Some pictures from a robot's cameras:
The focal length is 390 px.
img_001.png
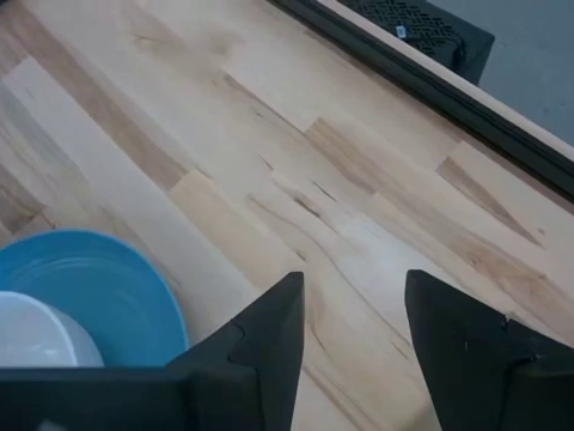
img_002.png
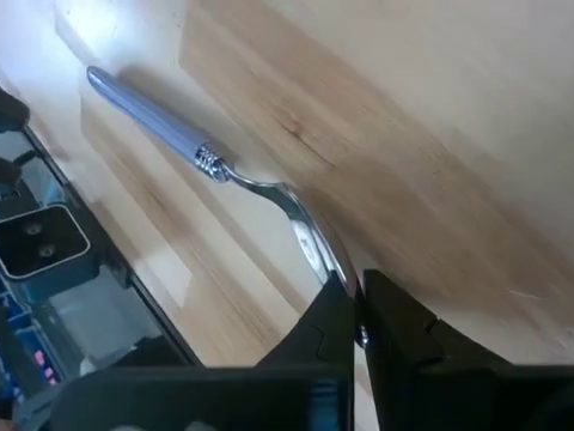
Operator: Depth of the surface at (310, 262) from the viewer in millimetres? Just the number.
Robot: 116
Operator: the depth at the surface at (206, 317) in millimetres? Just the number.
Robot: 194
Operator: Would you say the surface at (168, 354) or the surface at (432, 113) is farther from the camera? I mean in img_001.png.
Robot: surface at (432, 113)
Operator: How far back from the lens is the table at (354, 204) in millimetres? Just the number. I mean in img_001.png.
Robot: 336
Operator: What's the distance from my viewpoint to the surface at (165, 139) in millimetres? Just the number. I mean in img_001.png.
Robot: 399
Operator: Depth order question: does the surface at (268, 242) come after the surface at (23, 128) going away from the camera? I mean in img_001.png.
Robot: No.
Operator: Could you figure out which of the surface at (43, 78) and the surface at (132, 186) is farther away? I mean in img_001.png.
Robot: surface at (43, 78)
